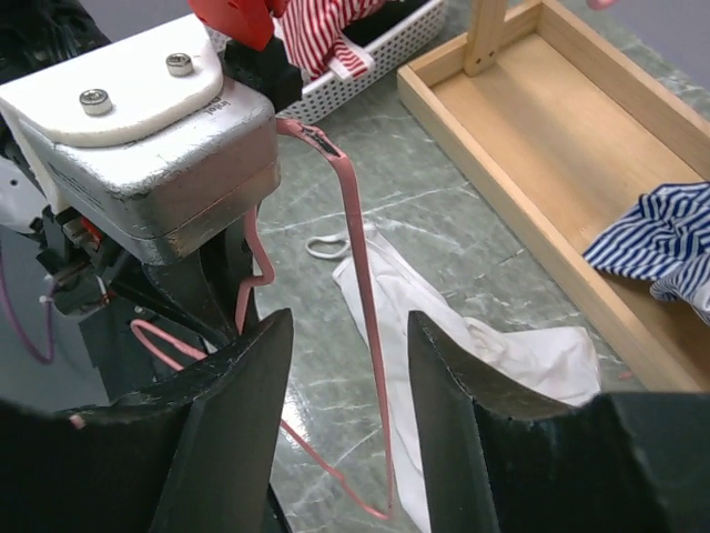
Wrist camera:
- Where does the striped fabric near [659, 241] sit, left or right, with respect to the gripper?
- Going by the photo, right.
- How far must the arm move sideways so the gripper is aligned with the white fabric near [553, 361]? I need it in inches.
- That's 7.8 in to the right.
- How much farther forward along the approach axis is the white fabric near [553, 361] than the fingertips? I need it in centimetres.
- That'd be 12.8 cm.
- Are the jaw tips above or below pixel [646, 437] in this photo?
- The jaw tips appear above pixel [646, 437] in the photo.
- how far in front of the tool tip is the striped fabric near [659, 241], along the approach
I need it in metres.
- Approx. 0.226 m.
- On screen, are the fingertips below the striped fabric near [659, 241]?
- Yes.
